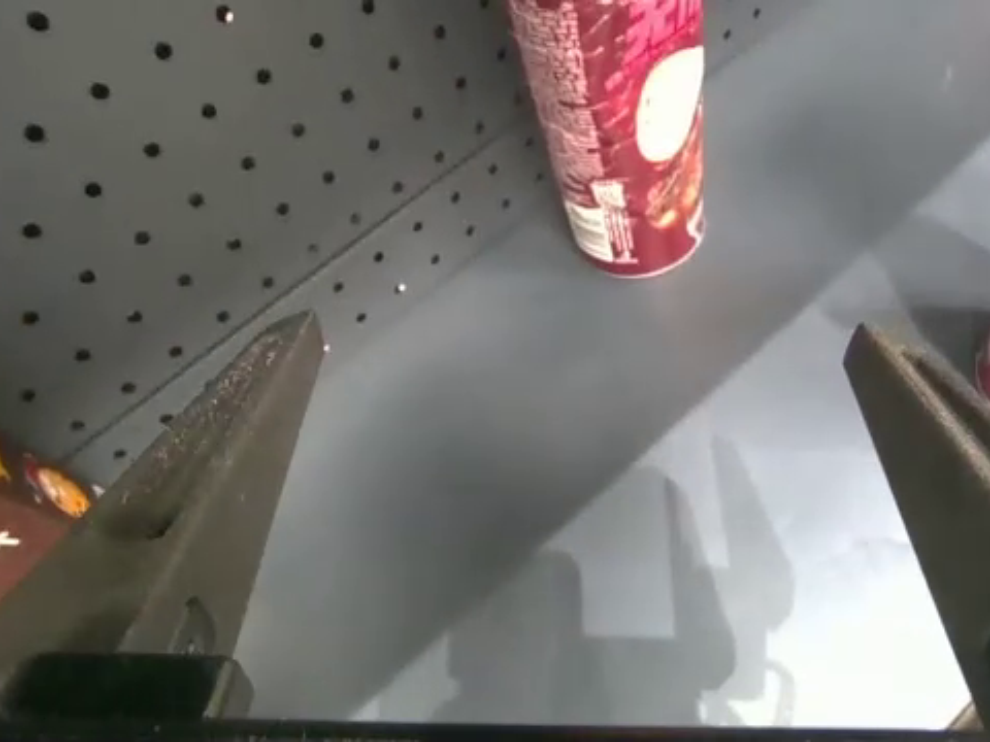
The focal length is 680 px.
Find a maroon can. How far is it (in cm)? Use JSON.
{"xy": [609, 50], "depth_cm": 24.2}
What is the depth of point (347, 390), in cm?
34.5
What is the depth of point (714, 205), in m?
0.356
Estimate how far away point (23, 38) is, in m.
0.208
